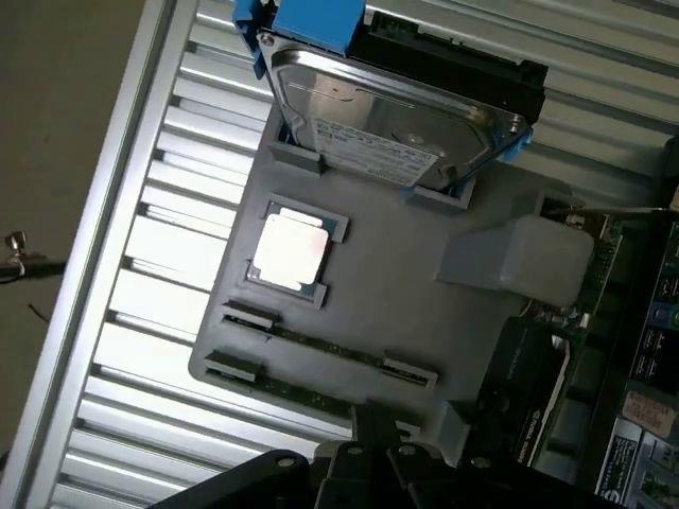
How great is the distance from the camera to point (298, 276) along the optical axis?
0.273m

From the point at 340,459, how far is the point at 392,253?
0.195m

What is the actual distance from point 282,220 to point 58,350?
0.186 meters

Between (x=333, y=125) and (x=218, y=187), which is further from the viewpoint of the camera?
(x=218, y=187)

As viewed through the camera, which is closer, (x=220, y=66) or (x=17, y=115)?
(x=220, y=66)

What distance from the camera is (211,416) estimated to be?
29.4 centimetres

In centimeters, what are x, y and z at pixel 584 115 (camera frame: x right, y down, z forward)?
(17.6, -10.4, 29.7)

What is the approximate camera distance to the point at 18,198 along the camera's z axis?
120.3cm

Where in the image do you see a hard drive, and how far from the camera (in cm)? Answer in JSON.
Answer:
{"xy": [392, 117], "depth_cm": 16.3}

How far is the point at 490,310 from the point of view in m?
0.287

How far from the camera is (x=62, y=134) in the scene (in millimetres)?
1200

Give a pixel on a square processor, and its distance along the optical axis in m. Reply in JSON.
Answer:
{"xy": [293, 250], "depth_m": 0.273}

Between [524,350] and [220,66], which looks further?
[220,66]

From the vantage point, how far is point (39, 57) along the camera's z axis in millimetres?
1212

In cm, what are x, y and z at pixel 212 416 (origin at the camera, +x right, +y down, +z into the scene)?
(-8.9, 11.1, 29.4)

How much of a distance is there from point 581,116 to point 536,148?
0.136 feet

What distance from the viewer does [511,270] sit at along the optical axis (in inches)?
5.92

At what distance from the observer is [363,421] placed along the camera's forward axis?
13.6 cm

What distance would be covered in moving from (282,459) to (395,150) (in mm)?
147
